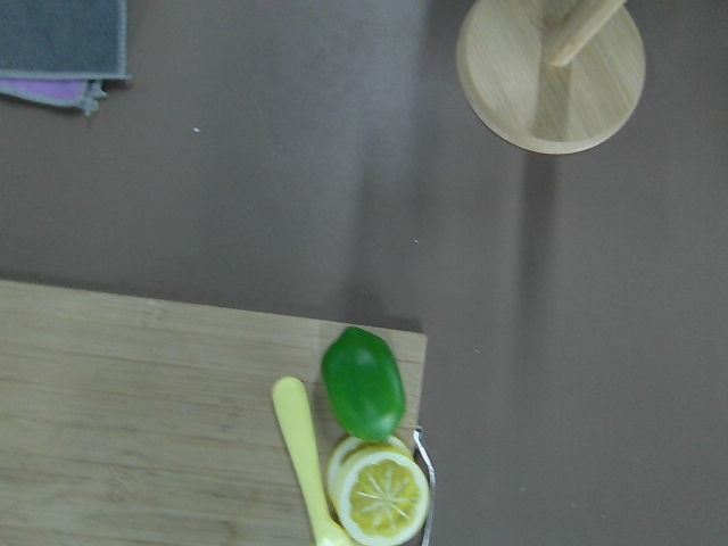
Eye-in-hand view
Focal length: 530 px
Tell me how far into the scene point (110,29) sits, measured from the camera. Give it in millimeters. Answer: 384 mm
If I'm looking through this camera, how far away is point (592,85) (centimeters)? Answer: 40.5 cm
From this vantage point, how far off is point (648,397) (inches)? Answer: 15.2 in
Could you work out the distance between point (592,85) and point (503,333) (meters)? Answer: 0.204 m
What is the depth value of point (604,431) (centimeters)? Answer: 38.0 cm
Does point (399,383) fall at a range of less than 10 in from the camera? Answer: no
